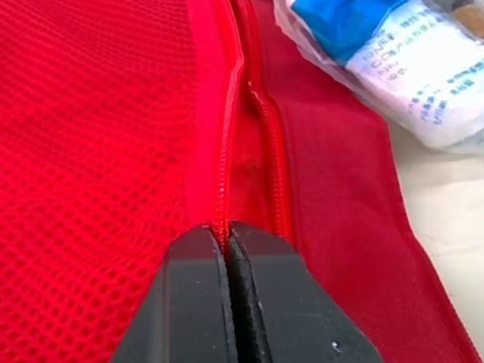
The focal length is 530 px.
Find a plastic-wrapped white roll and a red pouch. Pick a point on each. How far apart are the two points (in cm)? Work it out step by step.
Plastic-wrapped white roll: pixel (438, 80), depth ≈ 15.0 cm
Red pouch: pixel (86, 98), depth ≈ 15.5 cm
Offset in the image plane ≈ 10.1 cm
Depth offset = 15.5 - 15.0 = 0.5 cm
Straight-line distance = sqrt(offset in the image plane^2 + depth offset^2) = sqrt(10.1^2 + 0.5^2) = 10.1 cm
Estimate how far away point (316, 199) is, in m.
0.138
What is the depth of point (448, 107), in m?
0.149
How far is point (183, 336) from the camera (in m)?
0.062
